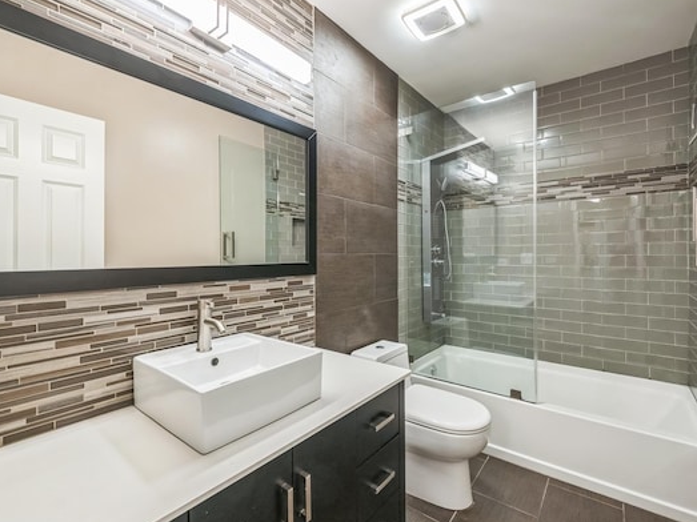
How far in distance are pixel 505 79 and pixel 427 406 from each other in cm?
227

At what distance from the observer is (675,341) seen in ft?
7.95

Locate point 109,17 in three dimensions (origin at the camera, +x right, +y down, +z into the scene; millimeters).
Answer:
(-718, -731, 1064)

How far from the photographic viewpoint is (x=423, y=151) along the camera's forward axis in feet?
8.99

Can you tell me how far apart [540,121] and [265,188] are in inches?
91.8

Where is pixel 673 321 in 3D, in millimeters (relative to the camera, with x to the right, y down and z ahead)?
(2081, 388, 2435)

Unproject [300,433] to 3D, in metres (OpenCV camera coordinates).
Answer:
(-0.13, 0.44, 0.93)

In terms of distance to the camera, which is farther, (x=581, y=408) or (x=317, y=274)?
(x=581, y=408)

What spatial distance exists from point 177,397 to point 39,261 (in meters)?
0.51

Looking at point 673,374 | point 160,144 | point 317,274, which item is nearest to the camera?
point 160,144

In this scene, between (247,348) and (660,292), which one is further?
(660,292)

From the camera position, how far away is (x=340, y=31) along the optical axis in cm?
201

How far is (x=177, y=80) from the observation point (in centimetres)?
122

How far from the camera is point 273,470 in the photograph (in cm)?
87

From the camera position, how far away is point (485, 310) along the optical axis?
2.76 m

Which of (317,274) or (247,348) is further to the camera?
(317,274)

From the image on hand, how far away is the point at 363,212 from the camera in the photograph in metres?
2.14

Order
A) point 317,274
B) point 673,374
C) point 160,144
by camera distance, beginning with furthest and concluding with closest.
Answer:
point 673,374
point 317,274
point 160,144

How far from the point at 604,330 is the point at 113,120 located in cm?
307

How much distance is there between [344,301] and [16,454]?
141cm

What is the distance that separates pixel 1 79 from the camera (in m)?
0.87

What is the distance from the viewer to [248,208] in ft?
4.85

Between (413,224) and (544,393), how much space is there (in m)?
1.52
